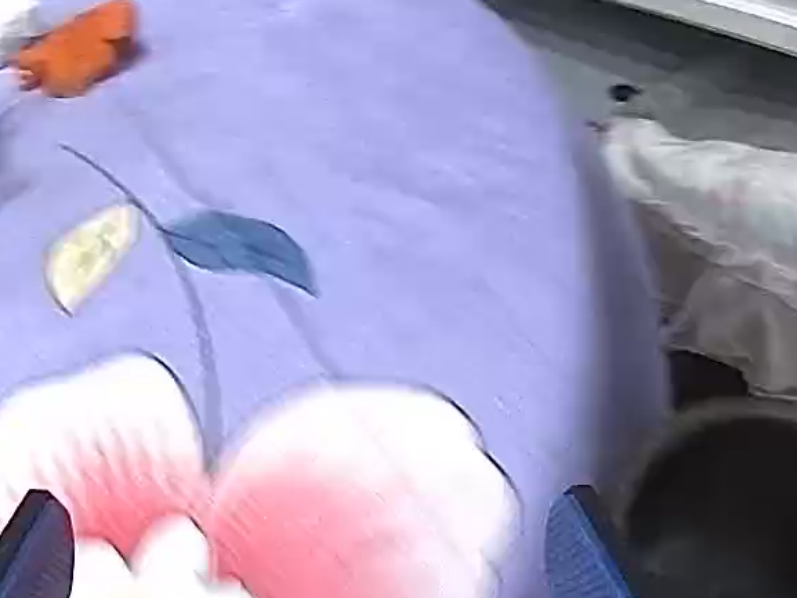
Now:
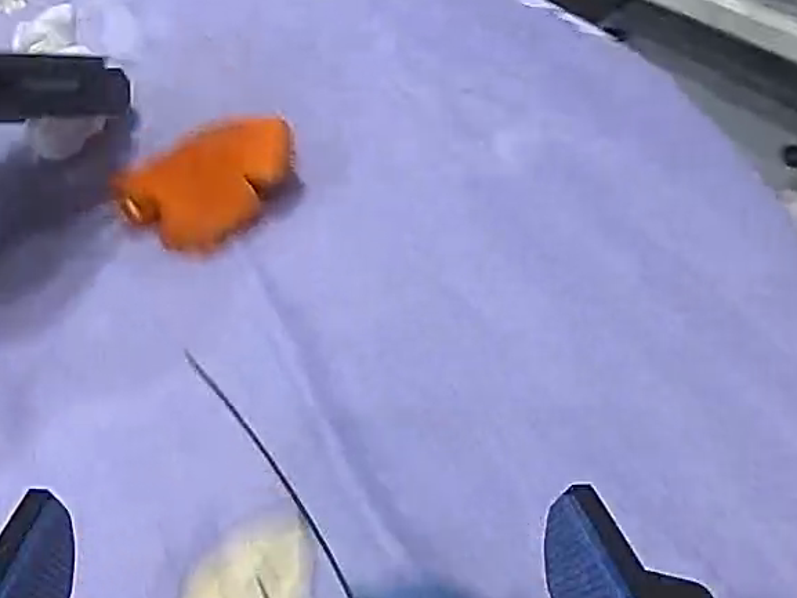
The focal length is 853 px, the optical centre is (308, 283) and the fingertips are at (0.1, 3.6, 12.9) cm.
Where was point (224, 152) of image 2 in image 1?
[87, 26]
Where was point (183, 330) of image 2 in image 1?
[57, 132]
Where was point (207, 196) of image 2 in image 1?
[75, 55]
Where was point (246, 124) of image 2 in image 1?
[103, 7]
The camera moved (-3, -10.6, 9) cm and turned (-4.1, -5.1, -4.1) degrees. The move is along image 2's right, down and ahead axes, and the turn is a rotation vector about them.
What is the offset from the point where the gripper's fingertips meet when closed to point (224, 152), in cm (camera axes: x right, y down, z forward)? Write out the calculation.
In image 1: (87, 26)
Lens distortion: too large to triangulate
Depth ~ 27.4 cm
Right of the camera = (x - centre x) * depth / focal length = (224 - 308) * 27.4 / 853 = -2.7 cm
Down from the camera = (y - centre y) * depth / focal length = (152 - 283) * 27.4 / 853 = -4.2 cm
Offset = (right, down, depth) - fingertips = (-2.7, -4.2, 27.4) - (0.1, 3.6, 12.9) = (-2.8, -7.8, 14.5) cm
If I closed now, would that point be between the fingertips? no
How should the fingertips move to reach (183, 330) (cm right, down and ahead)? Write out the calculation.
In image 1: (57, 132)
Lens distortion: small
With the camera's turn undone = (57, 132) rotated by (4.1, 5.1, 4.1) degrees = (148, 57)
Parallax in y = 57 - 330 = -273 px
Pixels from centre = 57 - 283 = -226 px
Depth = (focal length * move down - pixels from centre * move ahead) / parallax = (853 * (-10.6) - (-226) * 9) / (-273) = (-9041.8 - (-2034)) / (-273) = -7007.8 / (-273) = 25.7 cm
Right of the camera = (x - centre x) * depth / focal length = (183 - 308) * 25.7 / 853 = -3.8 cm
Down from the camera = (y - centre y) * depth / focal length = (330 - 283) * 25.7 / 853 = 1.4 cm
Offset = (right, down, depth) - fingertips = (-3.8, 1.4, 25.7) - (0.1, 3.6, 12.9) = (-3.9, -2.2, 12.8) cm
If I closed now, would that point be between the fingertips? no
